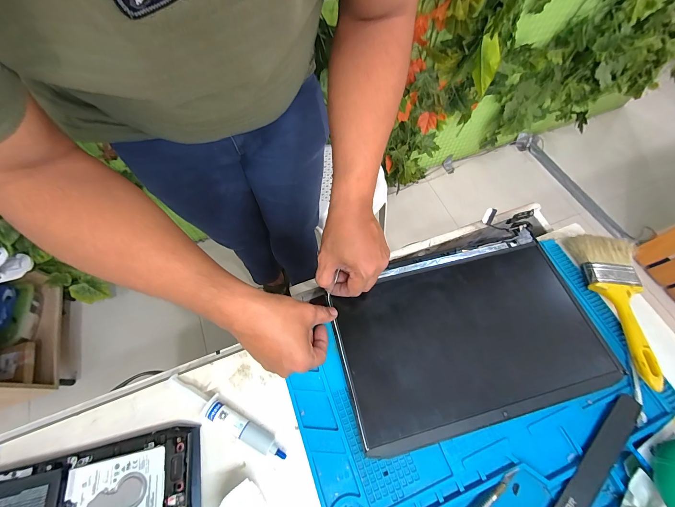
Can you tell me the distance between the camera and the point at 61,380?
39.83 inches

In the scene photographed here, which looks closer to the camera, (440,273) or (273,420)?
(273,420)

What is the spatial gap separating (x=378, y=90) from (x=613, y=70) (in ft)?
5.832

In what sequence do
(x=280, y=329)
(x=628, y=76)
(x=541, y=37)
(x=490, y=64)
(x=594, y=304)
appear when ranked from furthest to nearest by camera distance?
(x=628, y=76) > (x=541, y=37) > (x=490, y=64) > (x=594, y=304) > (x=280, y=329)

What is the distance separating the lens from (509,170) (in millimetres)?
1647

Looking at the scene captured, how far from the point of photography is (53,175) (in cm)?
24.2

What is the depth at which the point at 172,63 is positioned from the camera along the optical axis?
203 mm

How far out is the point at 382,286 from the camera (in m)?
0.437

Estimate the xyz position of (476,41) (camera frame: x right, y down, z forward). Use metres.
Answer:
(0.452, -0.691, 0.927)

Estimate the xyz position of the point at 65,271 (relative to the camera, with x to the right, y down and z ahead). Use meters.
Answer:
(-0.978, 0.066, 1.026)

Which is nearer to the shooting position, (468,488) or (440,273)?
(468,488)

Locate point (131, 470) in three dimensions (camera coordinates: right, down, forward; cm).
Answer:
(-22.7, 23.9, 31.3)

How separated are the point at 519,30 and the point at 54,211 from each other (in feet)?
4.641

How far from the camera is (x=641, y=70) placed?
4.599 ft

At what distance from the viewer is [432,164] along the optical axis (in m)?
1.521

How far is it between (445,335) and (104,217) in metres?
0.417

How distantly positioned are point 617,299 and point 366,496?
439 millimetres

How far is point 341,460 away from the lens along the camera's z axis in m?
0.341

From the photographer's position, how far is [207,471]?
1.098ft

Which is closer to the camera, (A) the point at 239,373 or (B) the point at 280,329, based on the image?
(B) the point at 280,329

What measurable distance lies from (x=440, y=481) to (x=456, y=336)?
0.558ft

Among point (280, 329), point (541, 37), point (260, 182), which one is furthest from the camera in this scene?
point (541, 37)

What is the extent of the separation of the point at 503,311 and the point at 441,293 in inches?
3.62
